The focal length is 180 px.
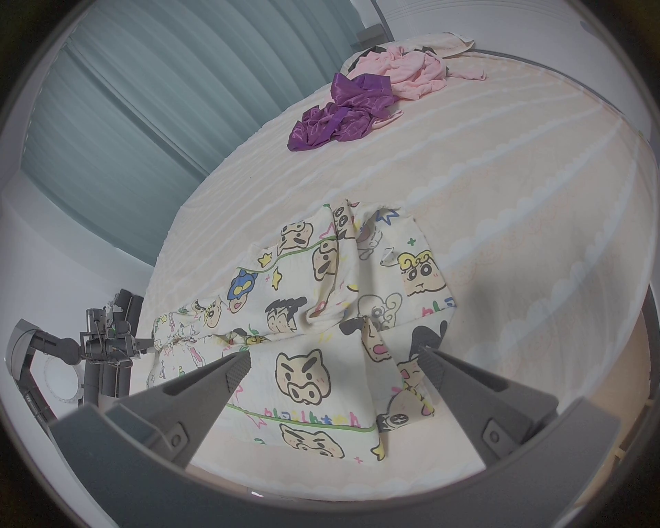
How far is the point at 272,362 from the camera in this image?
0.428 feet

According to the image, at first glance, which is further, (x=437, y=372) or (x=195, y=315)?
(x=195, y=315)

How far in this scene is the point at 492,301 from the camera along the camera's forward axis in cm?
9.9

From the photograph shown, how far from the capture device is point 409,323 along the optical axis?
0.12 metres

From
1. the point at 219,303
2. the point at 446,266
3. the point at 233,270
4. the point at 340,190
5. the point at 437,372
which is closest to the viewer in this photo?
the point at 437,372

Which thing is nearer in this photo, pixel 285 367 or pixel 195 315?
pixel 285 367

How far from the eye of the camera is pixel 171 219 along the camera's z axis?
1406 mm

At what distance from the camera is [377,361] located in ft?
0.35

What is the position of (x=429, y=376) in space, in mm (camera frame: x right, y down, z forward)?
(55, 61, 79)

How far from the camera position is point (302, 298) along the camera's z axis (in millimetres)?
148

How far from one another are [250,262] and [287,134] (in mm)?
506

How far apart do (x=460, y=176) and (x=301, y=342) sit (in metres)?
0.23

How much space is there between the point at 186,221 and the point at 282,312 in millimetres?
876

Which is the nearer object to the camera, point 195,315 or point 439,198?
point 439,198

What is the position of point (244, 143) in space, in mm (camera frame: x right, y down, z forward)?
(-515, -737, 891)

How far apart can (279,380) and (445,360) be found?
0.383ft

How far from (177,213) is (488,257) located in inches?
65.90

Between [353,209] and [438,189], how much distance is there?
0.312 ft

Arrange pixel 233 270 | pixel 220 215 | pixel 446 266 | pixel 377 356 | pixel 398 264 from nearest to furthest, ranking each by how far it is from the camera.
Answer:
pixel 377 356, pixel 446 266, pixel 398 264, pixel 233 270, pixel 220 215

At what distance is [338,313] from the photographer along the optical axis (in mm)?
128

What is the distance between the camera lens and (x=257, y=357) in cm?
13.9

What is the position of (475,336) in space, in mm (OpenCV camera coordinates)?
(100, 49, 96)

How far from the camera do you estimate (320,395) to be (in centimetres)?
10.4
